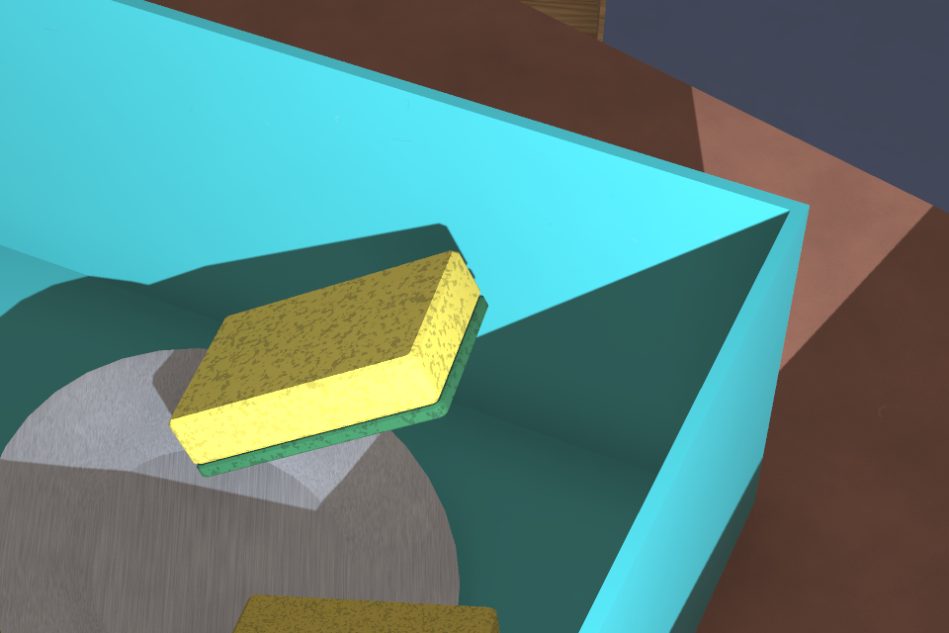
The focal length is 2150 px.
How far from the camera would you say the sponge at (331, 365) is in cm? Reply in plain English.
The distance from the camera to the sponge at (331, 365) is 79.4 centimetres.
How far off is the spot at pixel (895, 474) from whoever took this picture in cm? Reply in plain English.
From the viewpoint of this photo, the spot at pixel (895, 474) is 91.3 centimetres away.
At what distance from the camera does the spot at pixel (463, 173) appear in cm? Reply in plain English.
Seen from the camera, the spot at pixel (463, 173) lies at a depth of 83.3 centimetres.
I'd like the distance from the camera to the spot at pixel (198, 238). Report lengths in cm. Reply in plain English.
The z-distance from the camera to the spot at pixel (198, 238) is 92.8 centimetres.
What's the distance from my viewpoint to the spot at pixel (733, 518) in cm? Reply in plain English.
The range from the camera to the spot at pixel (733, 518) is 85.5 centimetres.
